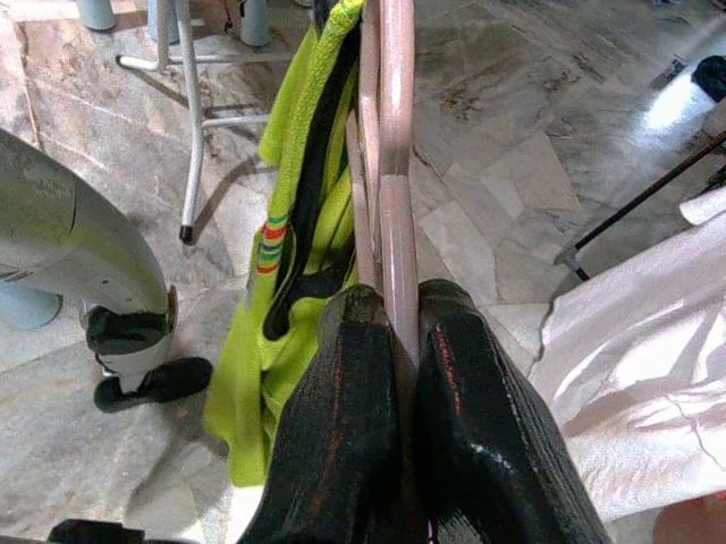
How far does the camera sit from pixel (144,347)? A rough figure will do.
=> 21 in.
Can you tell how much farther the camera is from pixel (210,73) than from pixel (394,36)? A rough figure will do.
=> 45 in.
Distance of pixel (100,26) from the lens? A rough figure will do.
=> 46 in.
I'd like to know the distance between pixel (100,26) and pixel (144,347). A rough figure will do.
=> 42 in.
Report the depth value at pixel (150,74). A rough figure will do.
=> 46 in.
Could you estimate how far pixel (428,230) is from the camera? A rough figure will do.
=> 45 in.
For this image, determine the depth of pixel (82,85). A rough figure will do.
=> 43 in.
